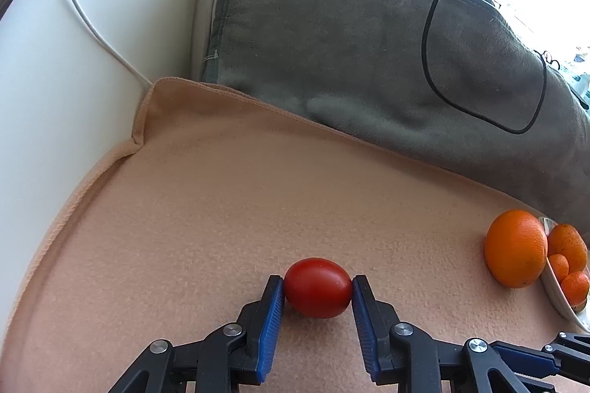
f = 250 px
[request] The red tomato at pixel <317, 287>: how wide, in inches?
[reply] 1.3
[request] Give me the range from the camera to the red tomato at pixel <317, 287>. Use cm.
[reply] 10.8
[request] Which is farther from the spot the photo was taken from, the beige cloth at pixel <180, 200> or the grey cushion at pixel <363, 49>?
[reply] grey cushion
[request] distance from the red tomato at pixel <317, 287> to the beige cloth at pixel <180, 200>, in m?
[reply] 0.108
